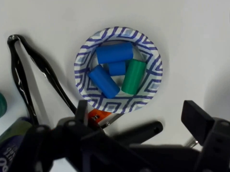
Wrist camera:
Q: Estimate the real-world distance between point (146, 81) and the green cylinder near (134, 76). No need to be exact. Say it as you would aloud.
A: one inch
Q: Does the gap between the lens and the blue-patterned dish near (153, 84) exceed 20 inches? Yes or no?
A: no
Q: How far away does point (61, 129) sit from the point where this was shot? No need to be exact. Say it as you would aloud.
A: four inches
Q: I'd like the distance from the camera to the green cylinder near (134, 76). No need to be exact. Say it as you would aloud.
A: twelve inches
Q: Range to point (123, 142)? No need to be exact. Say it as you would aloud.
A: fourteen inches
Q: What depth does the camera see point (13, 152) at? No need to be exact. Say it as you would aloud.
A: ten inches
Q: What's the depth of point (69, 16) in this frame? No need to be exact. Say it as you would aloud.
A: twelve inches
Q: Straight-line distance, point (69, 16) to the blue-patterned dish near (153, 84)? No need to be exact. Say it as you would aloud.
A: seven inches
